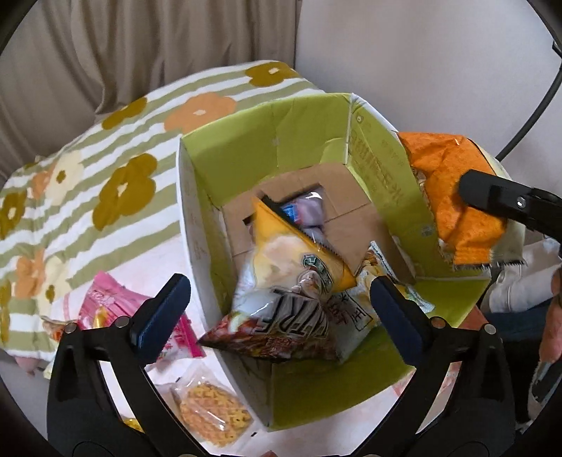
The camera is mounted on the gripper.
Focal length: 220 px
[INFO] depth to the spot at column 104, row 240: 46.0 centimeters
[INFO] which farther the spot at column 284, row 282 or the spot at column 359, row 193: the spot at column 359, row 193
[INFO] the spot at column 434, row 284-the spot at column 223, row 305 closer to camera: the spot at column 223, row 305
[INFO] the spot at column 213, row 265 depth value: 19.4 centimeters
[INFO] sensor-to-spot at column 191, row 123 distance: 69.1 centimeters
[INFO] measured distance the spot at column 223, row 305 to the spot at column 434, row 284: 24.6 centimeters
